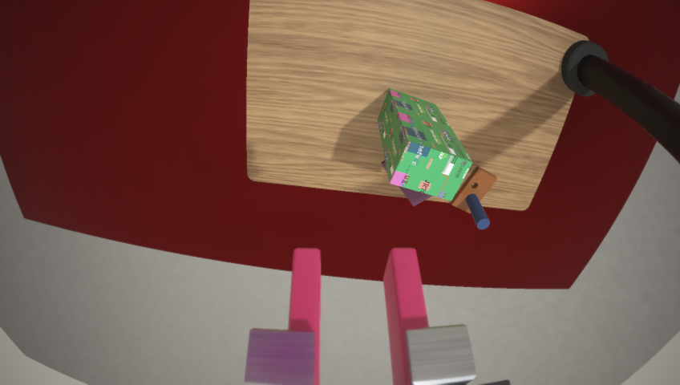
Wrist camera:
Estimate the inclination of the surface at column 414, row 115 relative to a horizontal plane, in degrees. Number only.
90
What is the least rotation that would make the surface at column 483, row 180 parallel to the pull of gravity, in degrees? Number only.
90
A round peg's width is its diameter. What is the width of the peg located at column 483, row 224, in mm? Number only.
22
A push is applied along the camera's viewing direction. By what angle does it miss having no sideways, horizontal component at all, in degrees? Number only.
34
